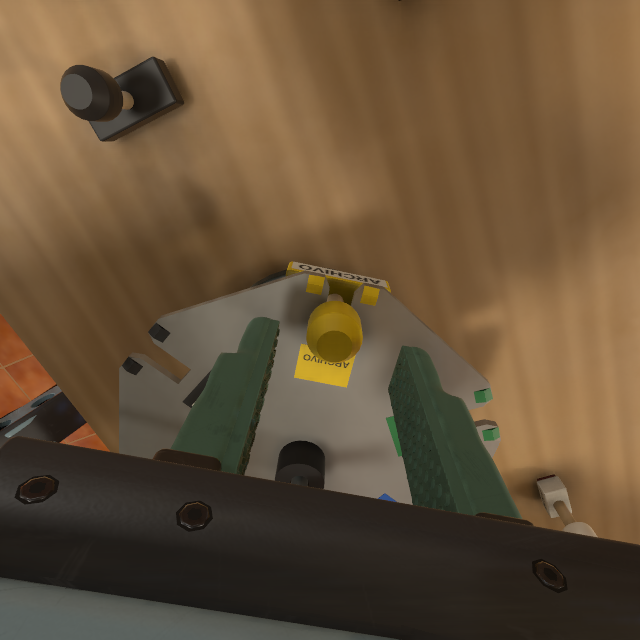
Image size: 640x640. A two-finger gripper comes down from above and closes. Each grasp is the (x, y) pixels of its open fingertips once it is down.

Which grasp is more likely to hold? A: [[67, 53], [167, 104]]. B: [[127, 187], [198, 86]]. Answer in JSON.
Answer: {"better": "A", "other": "misses"}

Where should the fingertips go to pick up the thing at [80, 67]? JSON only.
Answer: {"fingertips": [[112, 48], [116, 145]]}

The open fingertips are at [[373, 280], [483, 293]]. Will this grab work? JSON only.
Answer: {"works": false, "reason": "misses"}

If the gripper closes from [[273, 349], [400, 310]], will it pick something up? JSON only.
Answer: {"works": true}

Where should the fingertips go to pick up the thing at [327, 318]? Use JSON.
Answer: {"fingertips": [[332, 280], [337, 367]]}

